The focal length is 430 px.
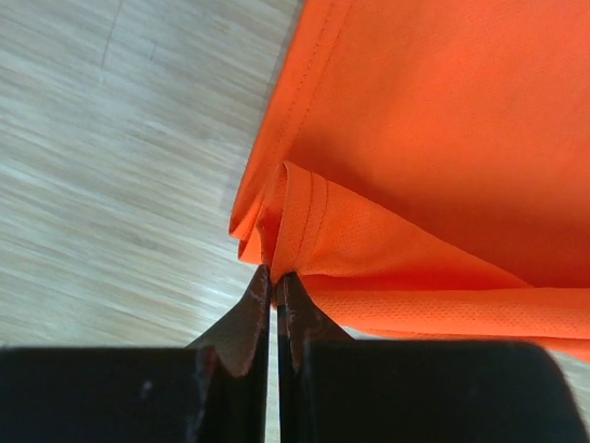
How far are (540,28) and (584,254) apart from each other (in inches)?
4.66

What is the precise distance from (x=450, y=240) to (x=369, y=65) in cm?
9.6

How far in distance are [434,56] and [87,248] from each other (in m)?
0.19

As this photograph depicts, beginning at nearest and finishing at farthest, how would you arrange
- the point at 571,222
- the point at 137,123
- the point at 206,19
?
the point at 206,19 → the point at 137,123 → the point at 571,222

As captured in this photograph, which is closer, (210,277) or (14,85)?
(14,85)

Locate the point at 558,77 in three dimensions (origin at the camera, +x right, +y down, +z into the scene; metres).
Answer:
(0.109, -0.060, 0.176)

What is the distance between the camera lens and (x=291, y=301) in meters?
0.11

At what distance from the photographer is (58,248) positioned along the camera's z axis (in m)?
0.22

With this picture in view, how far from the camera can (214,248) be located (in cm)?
22.0

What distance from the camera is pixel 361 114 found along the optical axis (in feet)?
0.59

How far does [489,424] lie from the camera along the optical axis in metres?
0.03

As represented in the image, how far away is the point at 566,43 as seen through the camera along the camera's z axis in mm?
169

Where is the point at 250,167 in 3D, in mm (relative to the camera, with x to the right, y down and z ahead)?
(-20, -24, 191)

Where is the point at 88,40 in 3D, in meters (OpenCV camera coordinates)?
(-0.082, -0.072, 0.166)

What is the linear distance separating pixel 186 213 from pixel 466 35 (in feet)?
0.48

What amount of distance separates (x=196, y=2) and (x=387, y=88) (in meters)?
0.08

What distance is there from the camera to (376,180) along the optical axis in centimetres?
19.6

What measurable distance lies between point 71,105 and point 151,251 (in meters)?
0.08

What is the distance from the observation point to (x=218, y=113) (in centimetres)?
18.2

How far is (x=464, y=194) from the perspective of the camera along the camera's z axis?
0.20 m

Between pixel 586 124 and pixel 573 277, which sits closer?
pixel 586 124

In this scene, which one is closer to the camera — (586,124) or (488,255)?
(586,124)

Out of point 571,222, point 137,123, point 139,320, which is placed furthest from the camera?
point 139,320
